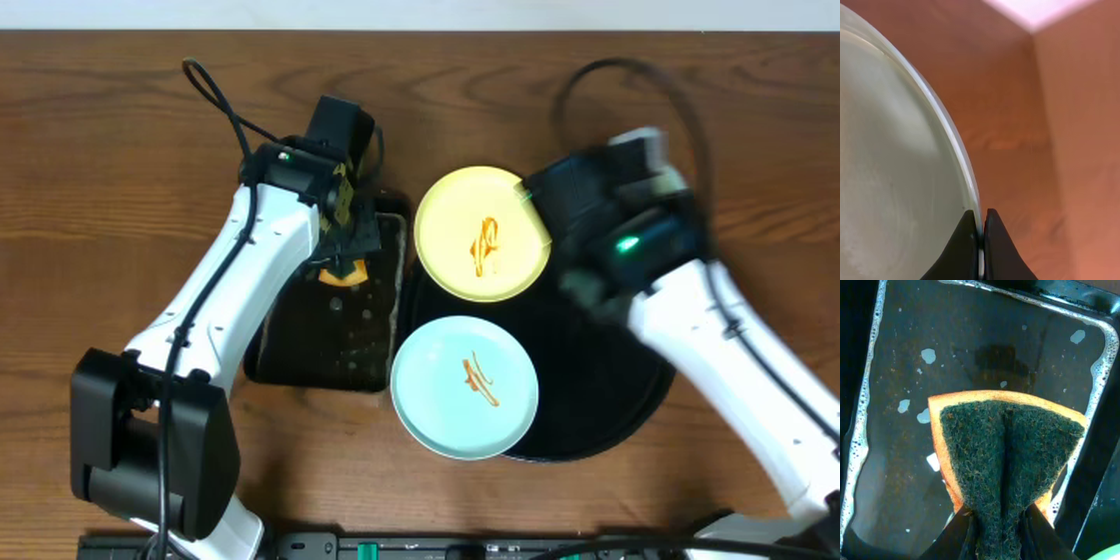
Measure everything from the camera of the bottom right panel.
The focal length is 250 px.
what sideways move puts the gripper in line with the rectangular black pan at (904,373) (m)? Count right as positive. -0.068
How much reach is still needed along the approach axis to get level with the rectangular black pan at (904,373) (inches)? 4.3
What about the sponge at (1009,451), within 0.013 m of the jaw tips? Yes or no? No.
